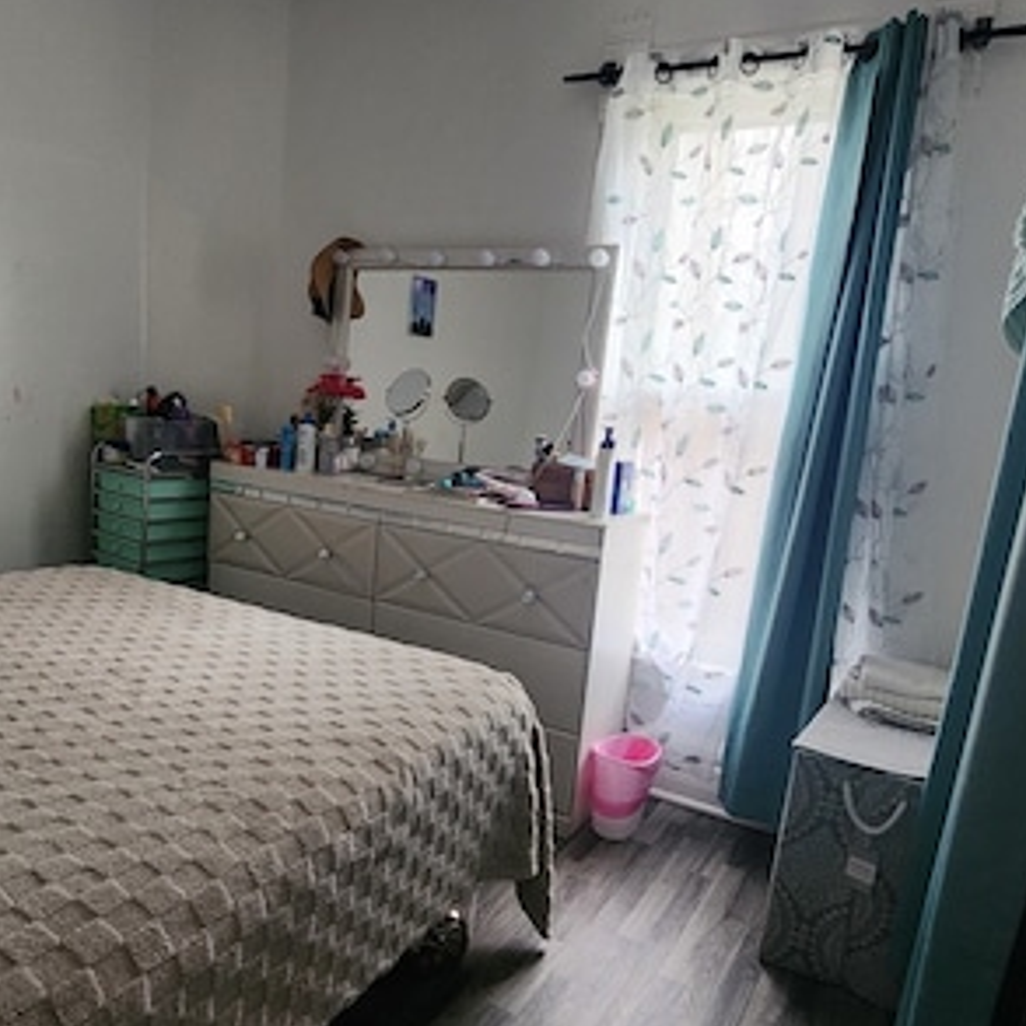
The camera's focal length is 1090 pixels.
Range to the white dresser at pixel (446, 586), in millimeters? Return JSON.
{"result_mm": 2994}
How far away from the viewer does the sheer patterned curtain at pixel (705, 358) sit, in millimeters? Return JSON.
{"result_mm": 2942}
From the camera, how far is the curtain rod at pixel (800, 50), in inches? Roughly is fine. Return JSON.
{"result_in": 107}
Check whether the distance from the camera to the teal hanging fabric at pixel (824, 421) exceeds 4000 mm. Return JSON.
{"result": false}
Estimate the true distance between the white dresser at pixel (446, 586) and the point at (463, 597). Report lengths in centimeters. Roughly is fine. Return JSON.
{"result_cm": 6}
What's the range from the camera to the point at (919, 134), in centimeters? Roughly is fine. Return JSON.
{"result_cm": 261}
